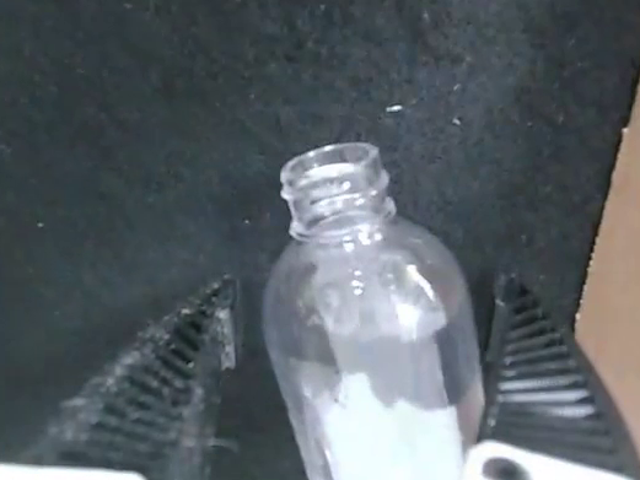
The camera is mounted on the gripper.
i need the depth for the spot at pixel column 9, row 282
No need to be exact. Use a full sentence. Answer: The spot at pixel column 9, row 282 has a depth from the camera of 13 cm.
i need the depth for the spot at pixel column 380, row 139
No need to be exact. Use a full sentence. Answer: The spot at pixel column 380, row 139 has a depth from the camera of 13 cm.
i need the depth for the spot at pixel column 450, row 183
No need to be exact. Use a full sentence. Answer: The spot at pixel column 450, row 183 has a depth from the camera of 14 cm.
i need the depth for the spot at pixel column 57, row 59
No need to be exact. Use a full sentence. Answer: The spot at pixel column 57, row 59 has a depth from the camera of 12 cm.
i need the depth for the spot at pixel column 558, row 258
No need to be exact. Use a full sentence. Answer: The spot at pixel column 558, row 258 has a depth from the camera of 15 cm.
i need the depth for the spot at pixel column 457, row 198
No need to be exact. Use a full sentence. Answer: The spot at pixel column 457, row 198 has a depth from the camera of 14 cm.
